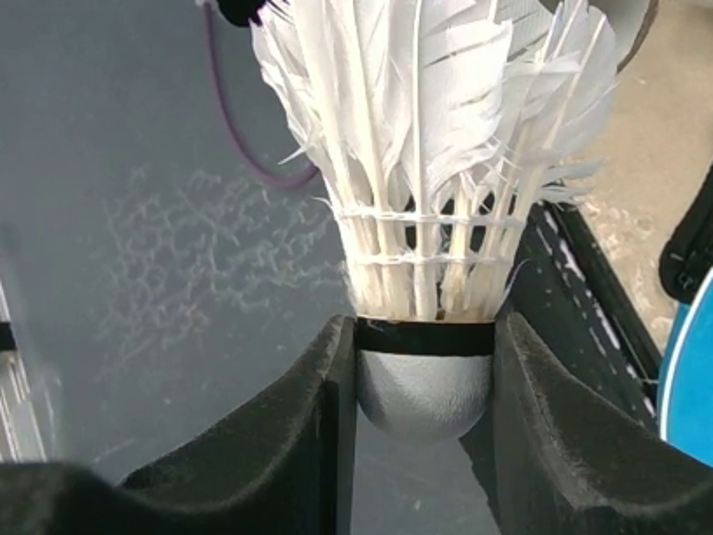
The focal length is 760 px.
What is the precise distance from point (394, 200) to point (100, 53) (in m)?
0.609

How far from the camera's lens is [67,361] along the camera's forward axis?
0.681 meters

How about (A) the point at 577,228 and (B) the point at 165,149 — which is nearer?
(A) the point at 577,228

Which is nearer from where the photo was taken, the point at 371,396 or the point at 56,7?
the point at 371,396

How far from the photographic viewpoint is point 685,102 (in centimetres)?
37.0

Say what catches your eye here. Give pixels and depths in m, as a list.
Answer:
- shuttlecock [432,147]: 0.120 m

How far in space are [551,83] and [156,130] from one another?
53.7cm

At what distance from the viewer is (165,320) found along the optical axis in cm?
60.4

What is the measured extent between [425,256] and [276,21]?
46 mm

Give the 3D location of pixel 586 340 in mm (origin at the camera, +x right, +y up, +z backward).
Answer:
(124, -39, -399)

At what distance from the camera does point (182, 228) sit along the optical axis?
59.4 centimetres

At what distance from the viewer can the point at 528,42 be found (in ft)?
0.395

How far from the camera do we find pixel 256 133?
548 millimetres

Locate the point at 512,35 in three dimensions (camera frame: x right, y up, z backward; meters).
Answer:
(0.025, 0.037, -0.117)

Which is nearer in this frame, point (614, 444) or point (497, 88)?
point (614, 444)

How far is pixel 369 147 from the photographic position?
0.398ft

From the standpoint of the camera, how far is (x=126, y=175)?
2.094 ft

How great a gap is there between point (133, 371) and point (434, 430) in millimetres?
528
